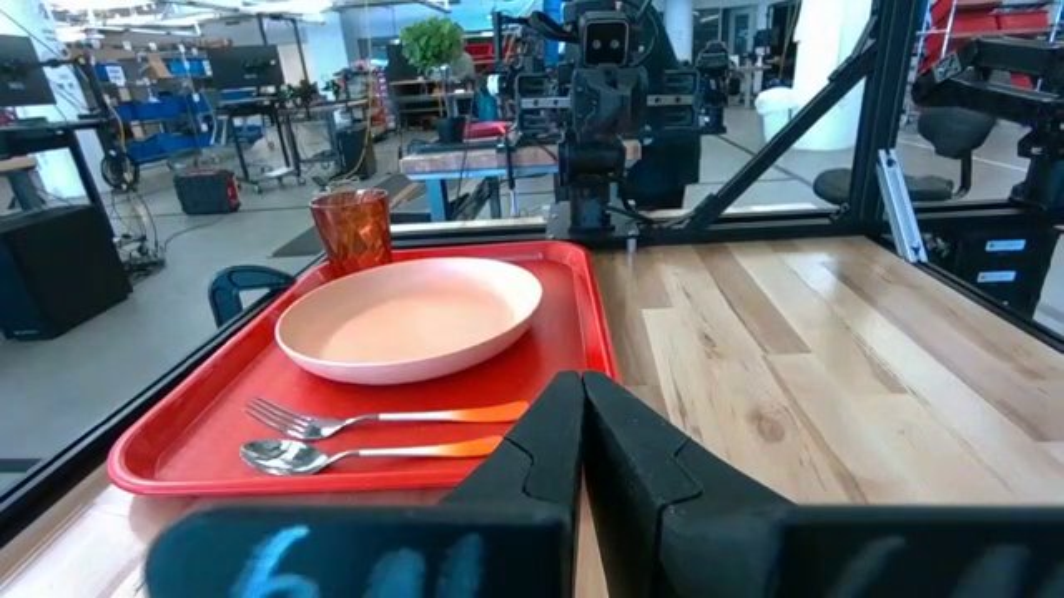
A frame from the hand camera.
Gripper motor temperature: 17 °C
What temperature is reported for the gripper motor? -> The reported gripper motor temperature is 17 °C.
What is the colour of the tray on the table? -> The tray is red.
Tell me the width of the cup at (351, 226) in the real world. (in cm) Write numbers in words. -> Eight centimetres.
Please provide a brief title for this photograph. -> Table Setting in a Robotics Workshop
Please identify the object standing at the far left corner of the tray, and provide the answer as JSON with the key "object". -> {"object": "cup"}
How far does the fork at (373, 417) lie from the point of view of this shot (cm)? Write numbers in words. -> Forty-one centimetres.
